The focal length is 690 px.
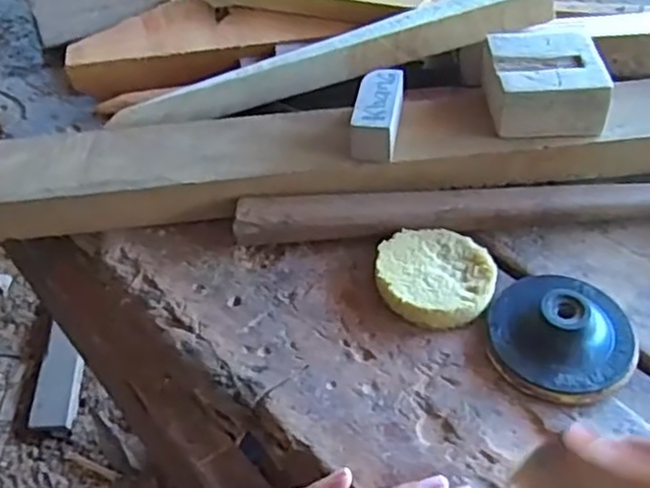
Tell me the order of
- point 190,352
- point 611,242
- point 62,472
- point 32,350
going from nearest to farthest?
1. point 190,352
2. point 611,242
3. point 62,472
4. point 32,350

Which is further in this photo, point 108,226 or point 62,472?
point 62,472

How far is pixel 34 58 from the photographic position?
26.89 inches

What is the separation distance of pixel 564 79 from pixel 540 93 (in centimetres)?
2.4

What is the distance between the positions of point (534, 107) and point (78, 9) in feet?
1.52

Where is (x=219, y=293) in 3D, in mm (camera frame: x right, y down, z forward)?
(-70, 33, 472)

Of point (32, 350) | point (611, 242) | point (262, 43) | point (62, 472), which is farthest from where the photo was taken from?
point (32, 350)

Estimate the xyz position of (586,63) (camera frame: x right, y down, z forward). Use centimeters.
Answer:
(18.9, -13.0, 48.7)

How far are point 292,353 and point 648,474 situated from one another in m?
0.23

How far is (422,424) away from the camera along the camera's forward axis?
399 mm

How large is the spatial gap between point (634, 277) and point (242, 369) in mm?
268

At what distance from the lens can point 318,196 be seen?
0.49 metres

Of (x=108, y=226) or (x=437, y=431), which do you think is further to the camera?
(x=108, y=226)

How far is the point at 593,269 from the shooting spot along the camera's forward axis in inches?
18.47

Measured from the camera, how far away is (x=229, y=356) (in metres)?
0.43

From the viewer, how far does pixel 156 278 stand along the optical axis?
482 mm

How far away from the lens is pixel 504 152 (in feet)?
1.64

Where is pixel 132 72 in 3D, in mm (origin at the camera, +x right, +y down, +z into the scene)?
(-168, -150, 609)

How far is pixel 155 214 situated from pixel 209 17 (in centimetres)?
23.8

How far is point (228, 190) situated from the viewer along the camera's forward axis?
492 mm

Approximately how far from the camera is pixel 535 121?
19.17 inches

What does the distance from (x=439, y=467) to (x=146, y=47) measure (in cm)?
43.4

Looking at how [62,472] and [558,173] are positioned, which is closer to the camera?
[558,173]
